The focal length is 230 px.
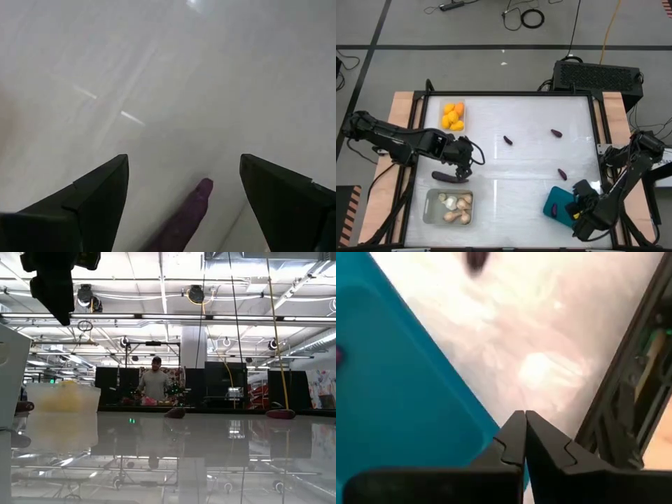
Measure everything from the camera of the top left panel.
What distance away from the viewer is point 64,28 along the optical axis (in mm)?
255

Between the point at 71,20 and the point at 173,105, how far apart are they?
15.3 centimetres

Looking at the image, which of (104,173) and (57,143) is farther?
(57,143)

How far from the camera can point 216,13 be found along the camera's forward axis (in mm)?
266

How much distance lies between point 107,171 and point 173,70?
0.647ft

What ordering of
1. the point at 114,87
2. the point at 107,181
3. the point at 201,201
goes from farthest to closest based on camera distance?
the point at 114,87, the point at 201,201, the point at 107,181

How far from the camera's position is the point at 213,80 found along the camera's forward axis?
0.866ft

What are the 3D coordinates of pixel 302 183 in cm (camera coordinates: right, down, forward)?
(4.4, 1.9, 7.4)

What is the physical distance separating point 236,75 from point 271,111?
0.06 metres

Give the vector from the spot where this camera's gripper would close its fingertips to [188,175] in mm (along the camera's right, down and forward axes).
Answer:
(15, 36, 150)

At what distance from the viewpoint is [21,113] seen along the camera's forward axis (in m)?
0.25

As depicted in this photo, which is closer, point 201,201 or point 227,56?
point 201,201

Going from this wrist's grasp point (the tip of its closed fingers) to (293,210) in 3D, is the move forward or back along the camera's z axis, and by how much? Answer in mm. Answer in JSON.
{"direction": "back", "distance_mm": 38}

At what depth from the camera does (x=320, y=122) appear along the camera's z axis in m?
0.27

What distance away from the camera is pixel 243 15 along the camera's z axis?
268 millimetres

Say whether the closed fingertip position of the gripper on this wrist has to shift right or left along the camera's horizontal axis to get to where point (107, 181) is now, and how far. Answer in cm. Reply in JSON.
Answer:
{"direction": "left", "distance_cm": 2.8}

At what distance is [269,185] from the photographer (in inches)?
3.29

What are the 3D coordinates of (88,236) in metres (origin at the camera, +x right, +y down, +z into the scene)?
(-0.023, 0.031, 0.063)

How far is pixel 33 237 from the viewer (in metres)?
0.04

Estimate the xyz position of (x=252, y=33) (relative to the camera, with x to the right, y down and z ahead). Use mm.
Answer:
(99, -108, 268)

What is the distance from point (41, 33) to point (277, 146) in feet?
0.99

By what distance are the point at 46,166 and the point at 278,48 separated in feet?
0.98

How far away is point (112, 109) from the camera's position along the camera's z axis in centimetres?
25.7

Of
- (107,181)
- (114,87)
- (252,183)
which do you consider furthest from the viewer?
(114,87)

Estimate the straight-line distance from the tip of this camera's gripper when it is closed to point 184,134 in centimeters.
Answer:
15.2

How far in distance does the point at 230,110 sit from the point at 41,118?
0.21m
